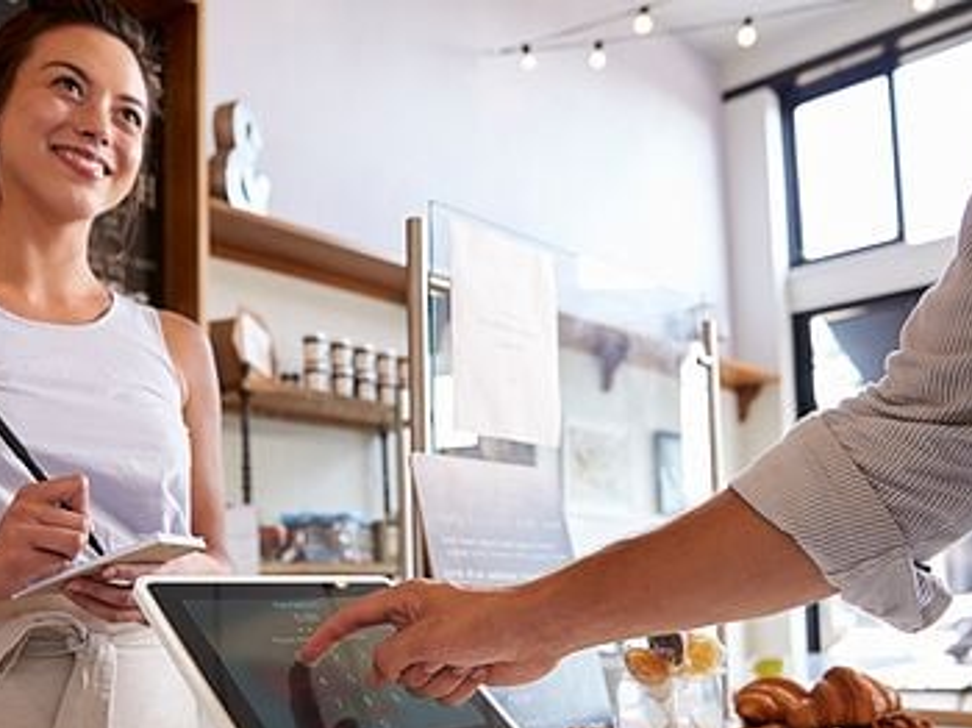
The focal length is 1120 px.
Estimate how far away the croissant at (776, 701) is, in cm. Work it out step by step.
Endpoints: (733, 701), (809, 696)
Physical span ≈ 9.8 cm
Span in the image = sqrt((809 - 733)^2 + (701 - 696)^2) = 76 px
Distance from the camera = focal length * physical span / span in the image = 1120 * 9.8 / 76 = 144.4 cm
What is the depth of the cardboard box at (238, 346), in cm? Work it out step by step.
Endpoints: (231, 315), (249, 388)
Physical span ≈ 18.2 cm
Span in the image = sqrt((249 - 231)^2 + (388 - 315)^2) = 75 px
Distance from the camera = focal length * physical span / span in the image = 1120 * 18.2 / 75 = 271.8 cm
